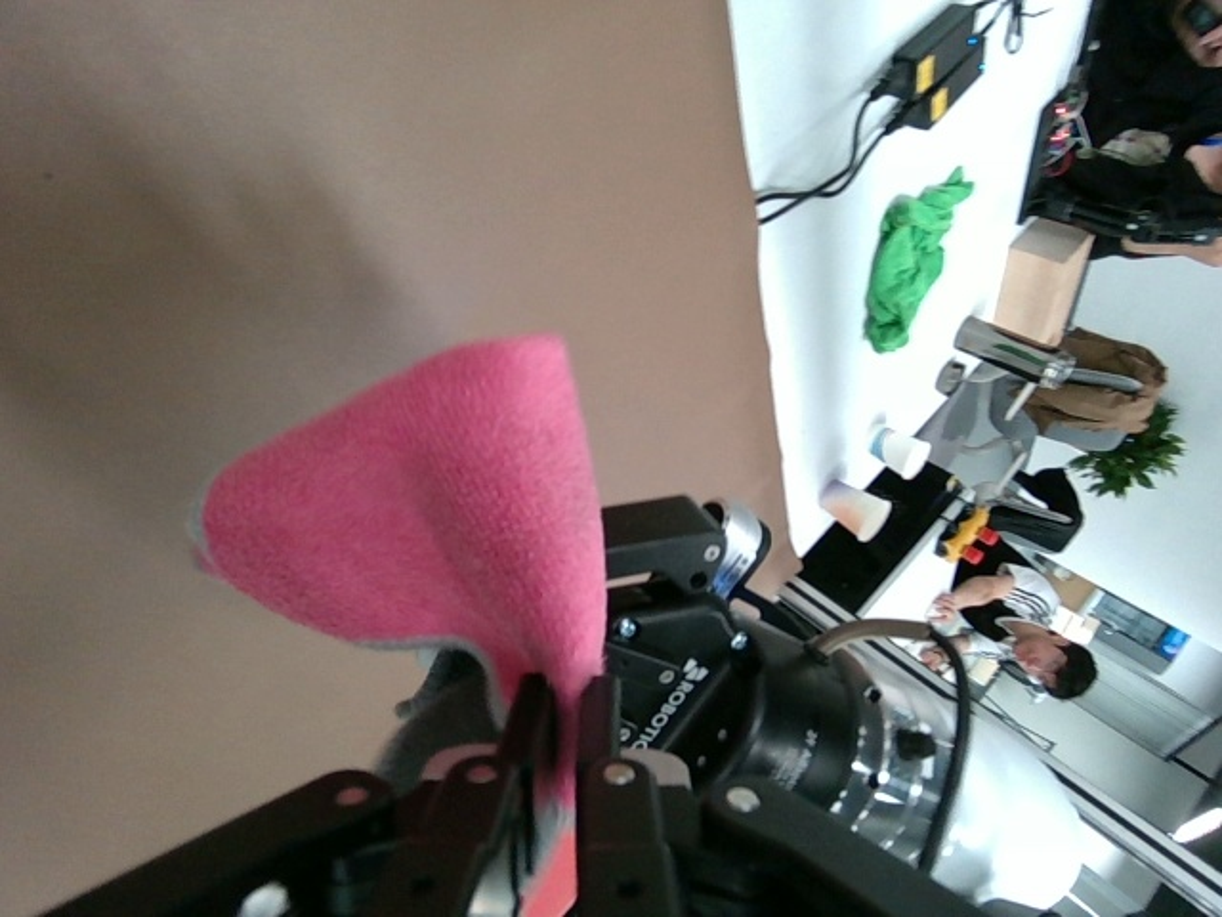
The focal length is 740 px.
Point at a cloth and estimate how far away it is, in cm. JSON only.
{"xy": [909, 253], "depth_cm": 91.7}
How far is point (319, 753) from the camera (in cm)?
63.6
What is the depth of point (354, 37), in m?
0.38
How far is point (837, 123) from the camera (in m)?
0.71
